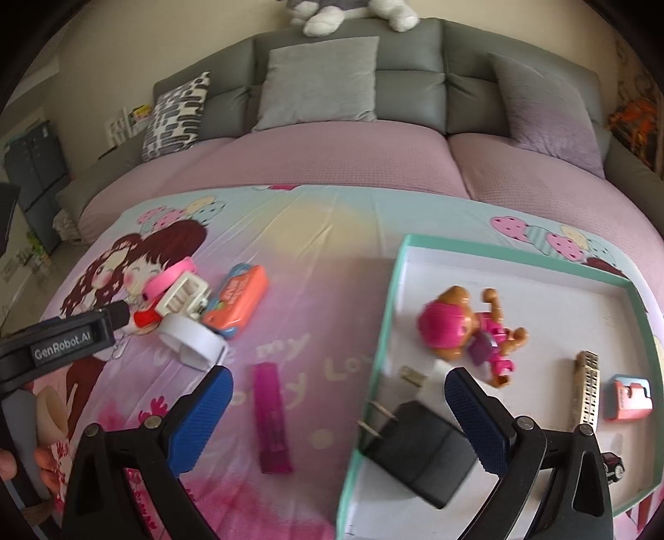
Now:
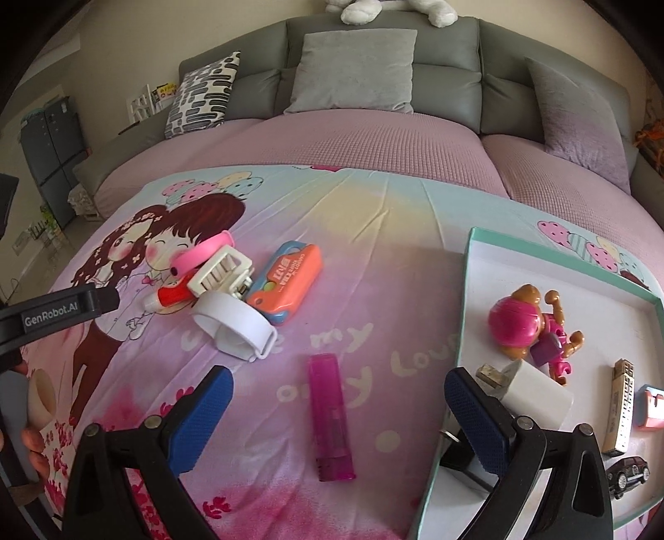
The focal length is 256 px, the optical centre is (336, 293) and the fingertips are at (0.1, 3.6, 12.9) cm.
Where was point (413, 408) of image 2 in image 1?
[344, 409]
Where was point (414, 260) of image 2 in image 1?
[353, 271]
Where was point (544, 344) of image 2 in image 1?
[480, 344]
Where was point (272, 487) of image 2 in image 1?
[225, 479]
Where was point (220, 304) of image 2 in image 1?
[178, 324]
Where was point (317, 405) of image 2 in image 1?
[259, 407]
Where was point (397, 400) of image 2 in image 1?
[329, 401]
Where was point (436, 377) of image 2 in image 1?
[366, 380]
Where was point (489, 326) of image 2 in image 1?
[418, 329]
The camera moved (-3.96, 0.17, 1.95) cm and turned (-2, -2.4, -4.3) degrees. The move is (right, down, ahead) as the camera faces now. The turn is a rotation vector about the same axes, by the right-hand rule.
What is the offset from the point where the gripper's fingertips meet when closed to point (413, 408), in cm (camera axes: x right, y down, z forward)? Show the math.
In image 1: (344, 409)
Lens distortion: too large to triangulate
Depth ≈ 13.7 cm
Right of the camera ≈ 4.6 cm
Down from the camera ≈ 6.9 cm
Offset = (right, down, depth) - fingertips = (4.6, 6.9, 13.7) - (0.1, 3.6, 12.9) = (4.5, 3.3, 0.8) cm
Between the fingers? no
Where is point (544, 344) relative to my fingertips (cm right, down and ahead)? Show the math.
In image 1: (480, 344)
Lens distortion: too large to triangulate
Depth ≈ 12.3 cm
Right of the camera ≈ 13.5 cm
Down from the camera ≈ 3.3 cm
Offset = (right, down, depth) - fingertips = (13.5, 3.3, 12.3) - (0.1, 3.6, 12.9) = (13.4, -0.3, -0.6) cm
Between the fingers? no
